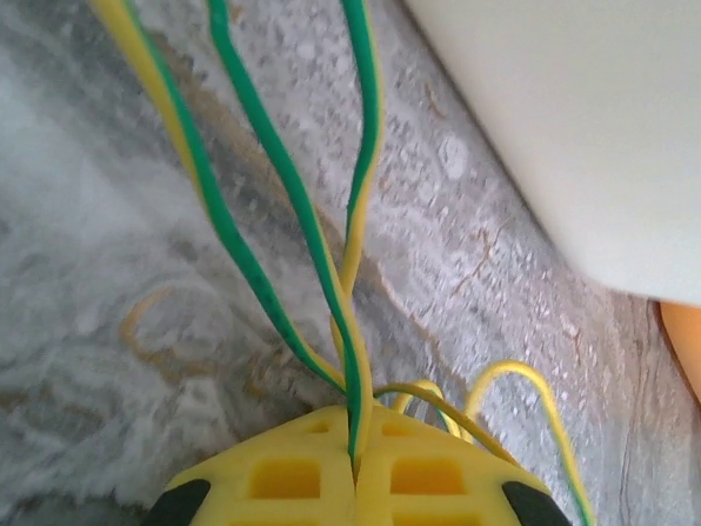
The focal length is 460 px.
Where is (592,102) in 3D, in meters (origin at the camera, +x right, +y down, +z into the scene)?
(0.042, -0.028, 0.080)

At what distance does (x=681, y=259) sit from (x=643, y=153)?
0.037 meters

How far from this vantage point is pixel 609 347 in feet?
0.592

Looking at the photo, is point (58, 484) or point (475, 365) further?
point (475, 365)

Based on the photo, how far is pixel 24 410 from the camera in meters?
0.060

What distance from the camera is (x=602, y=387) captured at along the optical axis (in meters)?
0.180

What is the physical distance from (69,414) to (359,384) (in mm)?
44

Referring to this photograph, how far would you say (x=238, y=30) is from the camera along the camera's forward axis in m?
0.073

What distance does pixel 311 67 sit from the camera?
0.083 meters

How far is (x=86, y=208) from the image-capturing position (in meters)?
0.062

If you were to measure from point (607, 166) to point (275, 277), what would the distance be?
6.9 cm

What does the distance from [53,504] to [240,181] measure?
54mm

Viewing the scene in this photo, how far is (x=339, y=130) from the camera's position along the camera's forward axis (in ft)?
0.289

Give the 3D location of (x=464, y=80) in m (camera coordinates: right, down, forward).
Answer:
(0.024, -0.038, 0.096)

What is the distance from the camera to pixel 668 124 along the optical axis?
75 mm

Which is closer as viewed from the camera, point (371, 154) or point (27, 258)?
point (27, 258)
